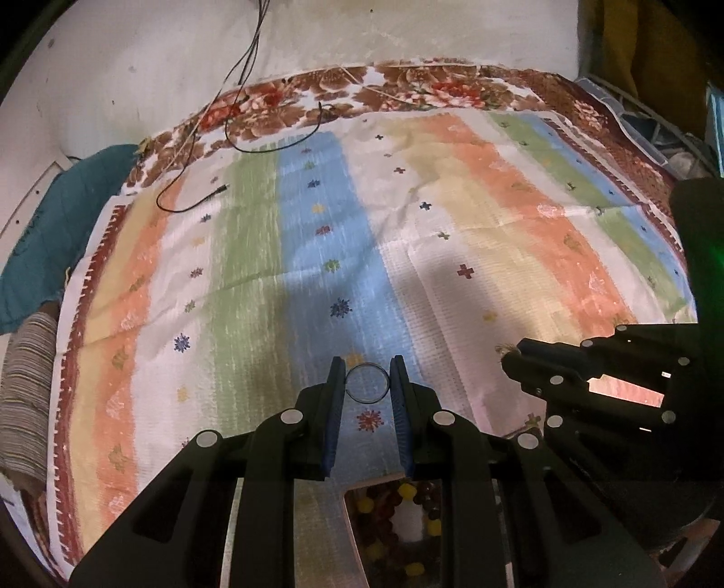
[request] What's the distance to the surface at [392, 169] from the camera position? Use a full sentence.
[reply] The depth of the surface at [392, 169] is 412 millimetres.
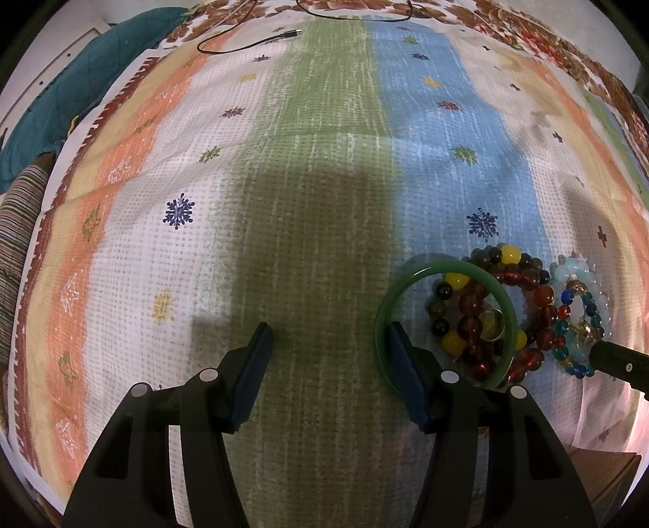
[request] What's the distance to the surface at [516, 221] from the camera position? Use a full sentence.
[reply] The depth of the surface at [516, 221] is 126 millimetres.
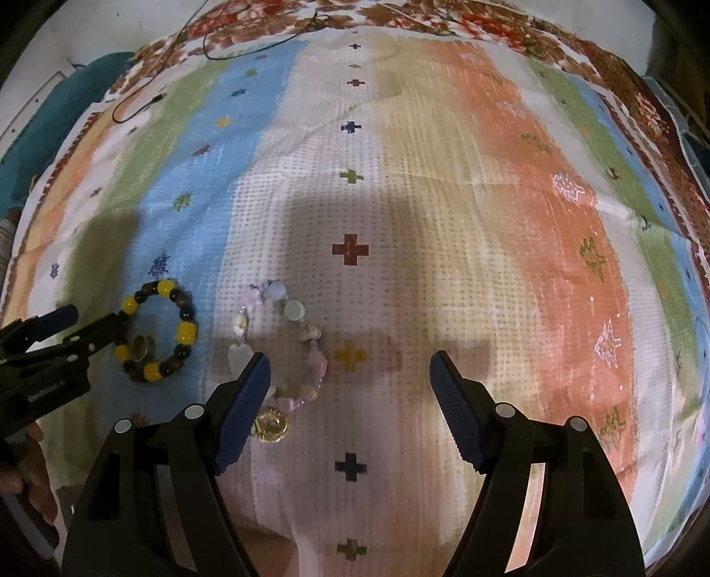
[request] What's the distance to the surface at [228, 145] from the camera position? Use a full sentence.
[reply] The depth of the surface at [228, 145] is 200 millimetres.
